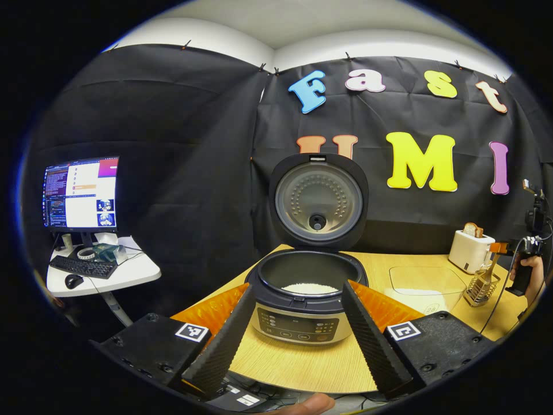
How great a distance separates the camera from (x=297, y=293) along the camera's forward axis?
0.732 feet

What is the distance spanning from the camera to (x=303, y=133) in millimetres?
874

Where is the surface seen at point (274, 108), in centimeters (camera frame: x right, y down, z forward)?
(-3.3, -66.6, 94.3)

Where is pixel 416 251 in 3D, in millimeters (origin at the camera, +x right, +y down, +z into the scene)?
(635, 234, 637)

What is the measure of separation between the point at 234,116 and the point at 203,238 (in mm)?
762

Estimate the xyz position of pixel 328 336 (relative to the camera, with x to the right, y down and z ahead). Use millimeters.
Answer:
(67, 214, 195)

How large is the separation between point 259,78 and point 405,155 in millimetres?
1045

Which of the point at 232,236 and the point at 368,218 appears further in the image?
the point at 232,236

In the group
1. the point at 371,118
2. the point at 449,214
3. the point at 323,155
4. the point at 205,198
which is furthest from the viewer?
the point at 205,198

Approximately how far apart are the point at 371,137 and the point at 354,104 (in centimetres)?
22.9

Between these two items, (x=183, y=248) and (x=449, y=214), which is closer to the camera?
(x=449, y=214)

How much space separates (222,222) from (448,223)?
3.634 ft

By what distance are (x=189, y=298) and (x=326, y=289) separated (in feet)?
2.881

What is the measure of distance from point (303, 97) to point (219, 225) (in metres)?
0.934

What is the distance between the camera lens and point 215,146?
2.828ft

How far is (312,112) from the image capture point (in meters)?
0.843

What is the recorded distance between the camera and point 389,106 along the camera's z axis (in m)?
0.612

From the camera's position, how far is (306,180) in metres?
0.368

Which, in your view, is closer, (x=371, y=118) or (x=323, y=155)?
(x=323, y=155)

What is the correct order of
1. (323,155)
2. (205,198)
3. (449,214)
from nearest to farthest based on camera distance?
1. (323,155)
2. (449,214)
3. (205,198)

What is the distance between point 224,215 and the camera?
949 mm

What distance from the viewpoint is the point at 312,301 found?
0.691 ft

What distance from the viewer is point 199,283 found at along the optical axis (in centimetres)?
88.1
